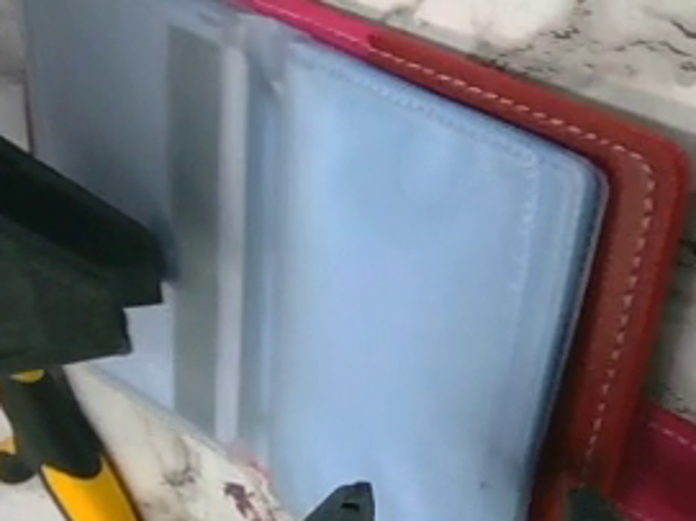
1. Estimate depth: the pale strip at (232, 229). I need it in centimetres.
Approx. 19.5 centimetres
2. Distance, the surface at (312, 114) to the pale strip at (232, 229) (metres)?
Approx. 0.036 metres
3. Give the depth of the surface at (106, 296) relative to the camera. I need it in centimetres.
Approx. 18.1 centimetres
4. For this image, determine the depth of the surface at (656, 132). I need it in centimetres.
Approx. 13.4 centimetres
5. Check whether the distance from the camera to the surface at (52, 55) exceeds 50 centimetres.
No
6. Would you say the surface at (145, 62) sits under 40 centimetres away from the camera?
Yes
